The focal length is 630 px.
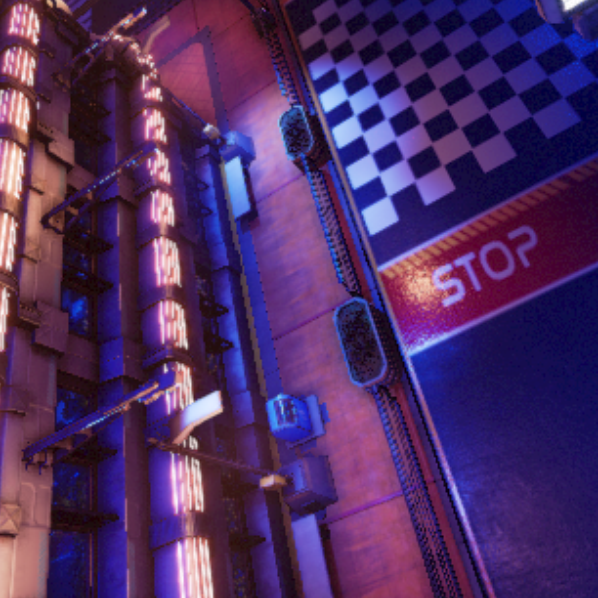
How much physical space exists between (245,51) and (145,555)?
19134mm

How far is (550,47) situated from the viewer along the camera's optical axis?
1703cm

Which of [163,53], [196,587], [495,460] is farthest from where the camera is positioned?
[163,53]

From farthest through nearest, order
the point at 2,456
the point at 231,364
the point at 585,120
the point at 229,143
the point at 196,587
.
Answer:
the point at 229,143, the point at 231,364, the point at 585,120, the point at 196,587, the point at 2,456

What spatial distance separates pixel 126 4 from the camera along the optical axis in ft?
106

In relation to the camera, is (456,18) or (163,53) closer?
(456,18)

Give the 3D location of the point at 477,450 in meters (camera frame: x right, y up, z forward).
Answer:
(3.93, -3.17, 14.80)

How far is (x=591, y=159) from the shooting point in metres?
15.4

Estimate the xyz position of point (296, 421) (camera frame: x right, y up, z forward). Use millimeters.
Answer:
(-93, -2850, 16344)

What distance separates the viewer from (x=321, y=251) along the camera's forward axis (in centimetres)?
1878

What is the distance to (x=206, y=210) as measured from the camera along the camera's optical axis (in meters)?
21.0

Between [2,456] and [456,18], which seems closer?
[2,456]

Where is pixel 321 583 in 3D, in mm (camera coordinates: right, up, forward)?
(456, -5858, 14792)

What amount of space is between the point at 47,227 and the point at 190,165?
9.59 metres

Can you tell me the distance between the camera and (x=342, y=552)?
15546 mm

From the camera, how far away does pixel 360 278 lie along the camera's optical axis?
58.1 ft

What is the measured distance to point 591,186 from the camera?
1519 centimetres

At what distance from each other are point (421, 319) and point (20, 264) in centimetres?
967

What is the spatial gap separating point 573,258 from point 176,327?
9.36 meters

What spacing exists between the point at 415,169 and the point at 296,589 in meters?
11.1

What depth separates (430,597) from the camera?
46.7 feet

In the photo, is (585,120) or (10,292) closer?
(10,292)

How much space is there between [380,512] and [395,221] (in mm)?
7466
